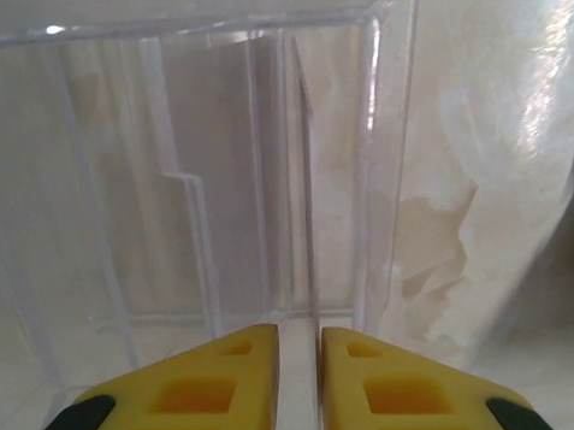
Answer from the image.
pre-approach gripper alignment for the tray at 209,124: left 1.0 inches / up 1.2 inches
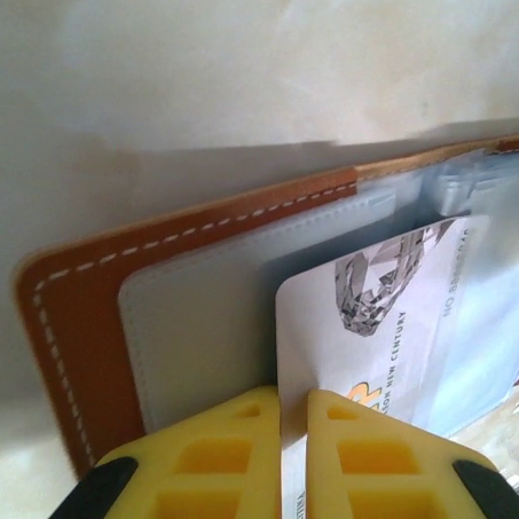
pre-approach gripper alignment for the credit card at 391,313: right 0.8 inches / up 0.7 inches
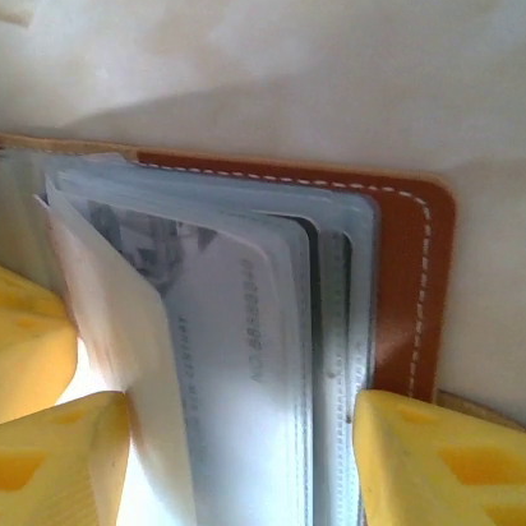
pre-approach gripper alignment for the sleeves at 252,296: right 0.1 inches / up 1.0 inches
